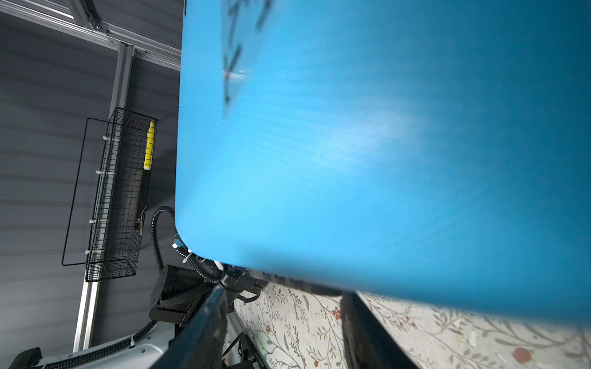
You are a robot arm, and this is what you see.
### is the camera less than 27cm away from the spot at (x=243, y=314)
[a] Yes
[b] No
b

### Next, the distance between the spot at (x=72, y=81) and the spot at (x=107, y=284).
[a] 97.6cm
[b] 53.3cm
b

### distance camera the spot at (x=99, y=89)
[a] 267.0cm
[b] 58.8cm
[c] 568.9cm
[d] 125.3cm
b

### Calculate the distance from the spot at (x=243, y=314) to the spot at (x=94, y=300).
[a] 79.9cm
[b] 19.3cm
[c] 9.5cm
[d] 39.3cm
d

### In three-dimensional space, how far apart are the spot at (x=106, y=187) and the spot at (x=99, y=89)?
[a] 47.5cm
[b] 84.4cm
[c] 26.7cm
c

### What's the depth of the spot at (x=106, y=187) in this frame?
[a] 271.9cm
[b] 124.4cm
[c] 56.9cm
c

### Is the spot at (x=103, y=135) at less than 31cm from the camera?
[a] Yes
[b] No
b

